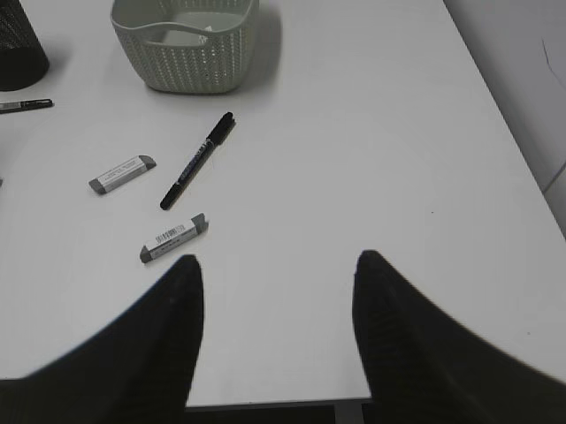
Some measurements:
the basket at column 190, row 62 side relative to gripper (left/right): Left.
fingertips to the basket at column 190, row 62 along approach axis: 0.383 meters.
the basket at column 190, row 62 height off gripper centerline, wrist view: Up 0.011 meters.
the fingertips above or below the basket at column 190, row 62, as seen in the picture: Below.
